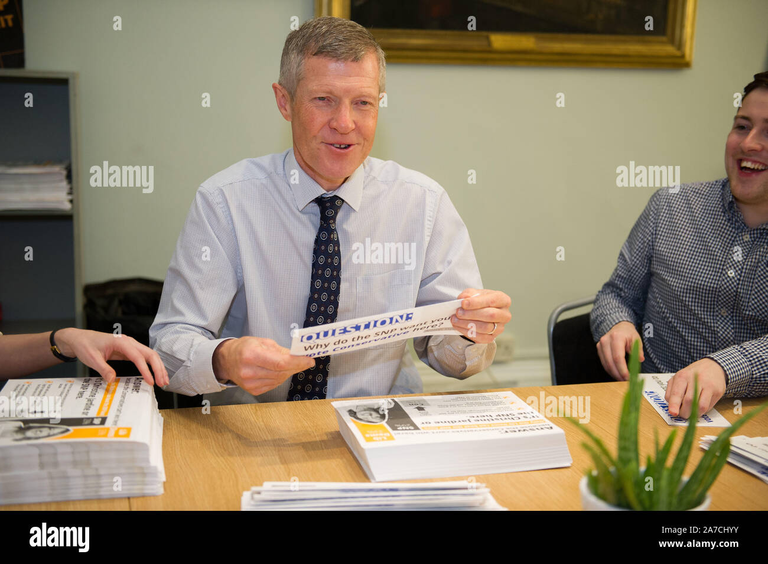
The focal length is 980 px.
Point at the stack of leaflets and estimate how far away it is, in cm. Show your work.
Pixel: (369, 496)
Opposite edges: (243, 496), (505, 510)
Size in the image = sqrt((505 - 243)**2 + (510 - 496)**2) = 262 px
Actual size ~ 27.8 cm
Distance from the camera = focal length * actual size / size in the image = 980 * 27.8 / 262 = 104.0 cm
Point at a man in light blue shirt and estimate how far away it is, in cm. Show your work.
Pixel: (282, 232)
Opposite edges: (273, 398), (377, 45)
Size in the image = sqrt((377 - 273)**2 + (398 - 45)**2) = 368 px
Actual size ~ 56.7 cm
Distance from the camera = focal length * actual size / size in the image = 980 * 56.7 / 368 = 151.0 cm
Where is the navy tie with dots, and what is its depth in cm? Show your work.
Pixel: (320, 297)
Opposite edges: (309, 398), (332, 195)
Size in the image = sqrt((332 - 309)**2 + (398 - 195)**2) = 204 px
Actual size ~ 31.1 cm
Distance from the camera = focal length * actual size / size in the image = 980 * 31.1 / 204 = 149.4 cm
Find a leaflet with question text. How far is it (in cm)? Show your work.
Pixel: (375, 330)
Opposite edges: (290, 346), (459, 305)
Size in the image = sqrt((459 - 290)**2 + (346 - 305)**2) = 174 px
Actual size ~ 21.3 cm
Distance from the camera = focal length * actual size / size in the image = 980 * 21.3 / 174 = 120.0 cm
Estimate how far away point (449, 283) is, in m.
1.569
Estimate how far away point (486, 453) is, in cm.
115.3
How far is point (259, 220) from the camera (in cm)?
151.6
